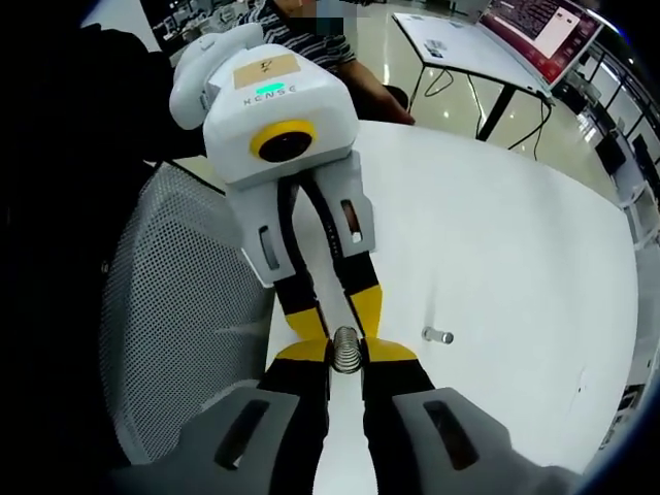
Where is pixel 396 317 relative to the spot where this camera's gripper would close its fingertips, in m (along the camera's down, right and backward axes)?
(0.018, 0.062, -0.106)

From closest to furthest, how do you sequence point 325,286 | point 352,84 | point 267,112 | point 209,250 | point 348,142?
1. point 267,112
2. point 348,142
3. point 209,250
4. point 325,286
5. point 352,84

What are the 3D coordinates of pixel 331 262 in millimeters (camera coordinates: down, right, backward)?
(19, -7, -259)

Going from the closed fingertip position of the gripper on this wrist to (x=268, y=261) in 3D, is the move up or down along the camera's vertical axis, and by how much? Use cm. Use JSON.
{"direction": "up", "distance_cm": 5.3}

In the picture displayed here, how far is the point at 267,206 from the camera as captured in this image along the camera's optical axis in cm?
11.7

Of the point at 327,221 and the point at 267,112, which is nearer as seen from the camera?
the point at 267,112

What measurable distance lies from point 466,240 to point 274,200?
0.248 metres

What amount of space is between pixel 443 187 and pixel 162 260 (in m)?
0.351

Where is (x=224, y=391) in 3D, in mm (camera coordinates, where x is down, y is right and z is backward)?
(183, -143, -203)

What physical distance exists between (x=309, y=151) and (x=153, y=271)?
17.1 cm

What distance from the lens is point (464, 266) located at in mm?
244

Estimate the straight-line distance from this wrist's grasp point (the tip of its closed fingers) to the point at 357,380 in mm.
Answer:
124

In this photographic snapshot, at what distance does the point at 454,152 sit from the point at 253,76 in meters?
0.343

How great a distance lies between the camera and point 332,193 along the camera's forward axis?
124mm

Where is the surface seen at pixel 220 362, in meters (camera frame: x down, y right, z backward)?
(0.137, -0.138, -0.203)

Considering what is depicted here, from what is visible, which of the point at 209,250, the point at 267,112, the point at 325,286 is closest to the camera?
the point at 267,112

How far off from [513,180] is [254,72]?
407mm

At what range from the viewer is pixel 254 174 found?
0.303 ft

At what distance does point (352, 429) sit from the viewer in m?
0.189

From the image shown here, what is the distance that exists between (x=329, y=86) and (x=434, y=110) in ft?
5.256

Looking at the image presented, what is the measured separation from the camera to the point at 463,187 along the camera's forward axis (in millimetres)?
280

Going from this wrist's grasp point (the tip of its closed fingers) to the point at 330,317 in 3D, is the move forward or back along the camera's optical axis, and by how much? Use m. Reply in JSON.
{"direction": "forward", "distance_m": 0.112}

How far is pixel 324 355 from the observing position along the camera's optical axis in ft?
0.300

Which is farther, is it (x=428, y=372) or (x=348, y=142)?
(x=428, y=372)

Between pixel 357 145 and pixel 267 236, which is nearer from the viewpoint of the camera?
pixel 267 236

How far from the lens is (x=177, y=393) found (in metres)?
0.145

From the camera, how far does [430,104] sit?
48.53 inches
